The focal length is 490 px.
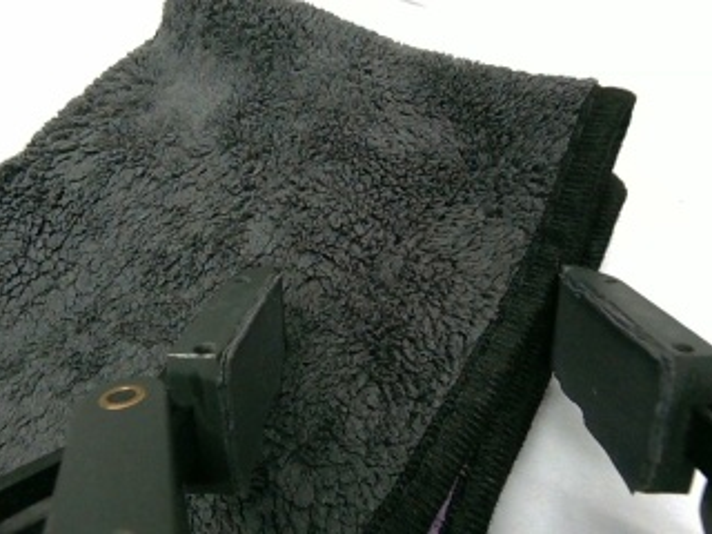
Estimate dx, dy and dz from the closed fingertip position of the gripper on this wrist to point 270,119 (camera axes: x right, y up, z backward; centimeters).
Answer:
(-3.4, 4.1, -0.3)

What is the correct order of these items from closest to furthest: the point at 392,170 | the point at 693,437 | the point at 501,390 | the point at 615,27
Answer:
the point at 693,437 → the point at 501,390 → the point at 392,170 → the point at 615,27

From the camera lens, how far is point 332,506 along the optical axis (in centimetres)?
7.5

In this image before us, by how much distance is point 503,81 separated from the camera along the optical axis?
0.332ft

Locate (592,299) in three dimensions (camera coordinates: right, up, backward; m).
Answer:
(0.037, -0.005, -0.073)

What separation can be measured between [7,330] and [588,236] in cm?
11.6

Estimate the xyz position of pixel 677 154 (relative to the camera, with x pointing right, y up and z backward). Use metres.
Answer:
(0.094, 0.033, -0.136)

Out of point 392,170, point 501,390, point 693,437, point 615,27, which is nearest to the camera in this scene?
point 693,437

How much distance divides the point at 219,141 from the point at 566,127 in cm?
7.6

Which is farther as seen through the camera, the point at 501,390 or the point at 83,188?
the point at 83,188

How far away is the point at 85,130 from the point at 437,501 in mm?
116

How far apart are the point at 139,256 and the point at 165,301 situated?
0.012 m

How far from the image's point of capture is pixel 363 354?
0.084 meters

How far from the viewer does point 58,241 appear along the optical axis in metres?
0.105

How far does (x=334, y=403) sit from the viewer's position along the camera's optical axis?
81mm

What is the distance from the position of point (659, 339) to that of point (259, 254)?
7.0 cm

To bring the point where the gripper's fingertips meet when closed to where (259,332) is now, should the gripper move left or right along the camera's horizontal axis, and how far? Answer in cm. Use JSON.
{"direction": "left", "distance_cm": 2.9}

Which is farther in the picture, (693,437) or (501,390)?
(501,390)

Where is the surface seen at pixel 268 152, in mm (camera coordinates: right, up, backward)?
(-19, 25, -108)

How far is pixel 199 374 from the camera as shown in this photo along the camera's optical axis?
63 mm

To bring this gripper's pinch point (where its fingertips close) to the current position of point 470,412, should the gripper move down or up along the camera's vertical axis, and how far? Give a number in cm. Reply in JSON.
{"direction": "down", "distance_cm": 1.7}

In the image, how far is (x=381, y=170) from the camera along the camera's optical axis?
101 millimetres

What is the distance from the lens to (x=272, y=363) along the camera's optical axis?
0.261ft

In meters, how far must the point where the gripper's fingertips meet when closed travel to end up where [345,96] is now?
0.050

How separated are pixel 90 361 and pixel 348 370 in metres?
0.050

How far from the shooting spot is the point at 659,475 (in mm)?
62

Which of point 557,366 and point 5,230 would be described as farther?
point 5,230
